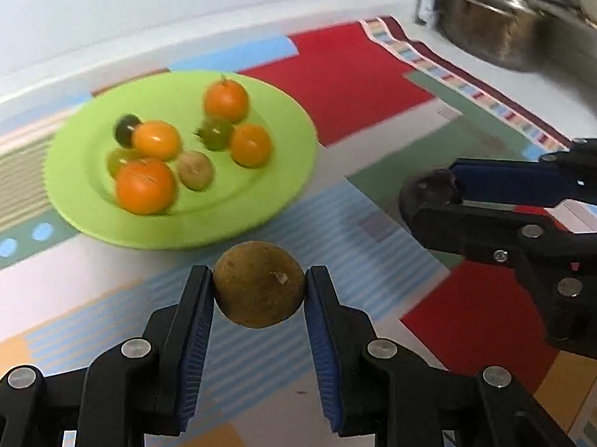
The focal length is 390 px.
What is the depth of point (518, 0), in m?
0.40
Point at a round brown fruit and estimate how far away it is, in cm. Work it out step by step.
Position in the image: (194, 167)
Endpoints: (195, 151), (195, 191)
Size in the image = 191 − 151 = 40 px
Physical size ≈ 2.7 cm
Depth = focal length × physical size ÷ size in the image = 390 × 2.7 ÷ 40 = 26.3 cm
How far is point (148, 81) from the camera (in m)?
0.36
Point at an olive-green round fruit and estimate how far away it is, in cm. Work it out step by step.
Position in the image: (257, 280)
Endpoints: (215, 290), (304, 278)
Size in the image = √((304 − 215)² + (290 − 278)²) = 90 px
Physical size ≈ 2.6 cm
Depth = focal length × physical size ÷ size in the image = 390 × 2.6 ÷ 90 = 11.3 cm
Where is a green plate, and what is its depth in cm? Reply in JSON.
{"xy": [239, 201], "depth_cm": 25.4}
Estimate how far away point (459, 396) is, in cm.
6.4
